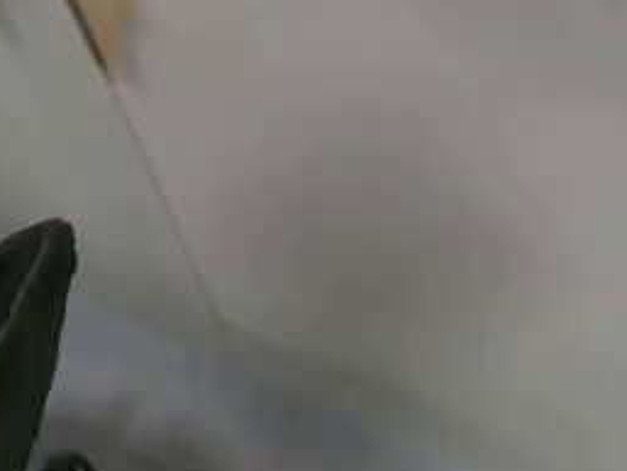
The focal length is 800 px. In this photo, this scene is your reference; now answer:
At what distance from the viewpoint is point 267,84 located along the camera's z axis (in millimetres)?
408

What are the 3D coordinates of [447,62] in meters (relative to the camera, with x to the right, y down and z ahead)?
(0.057, -0.073, 0.338)

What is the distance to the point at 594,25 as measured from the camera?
0.29m

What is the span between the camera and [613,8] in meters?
0.28

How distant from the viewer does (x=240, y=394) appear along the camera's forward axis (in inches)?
32.54

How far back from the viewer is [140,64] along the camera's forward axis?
1.456ft

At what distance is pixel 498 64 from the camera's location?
0.33 meters

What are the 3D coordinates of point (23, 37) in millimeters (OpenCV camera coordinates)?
(-172, -117, 477)

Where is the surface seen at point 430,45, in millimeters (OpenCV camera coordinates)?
(49, -79, 334)

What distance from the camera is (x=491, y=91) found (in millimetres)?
340

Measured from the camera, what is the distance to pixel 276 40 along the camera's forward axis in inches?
14.84

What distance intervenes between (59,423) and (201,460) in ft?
0.53

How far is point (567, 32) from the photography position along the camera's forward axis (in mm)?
295
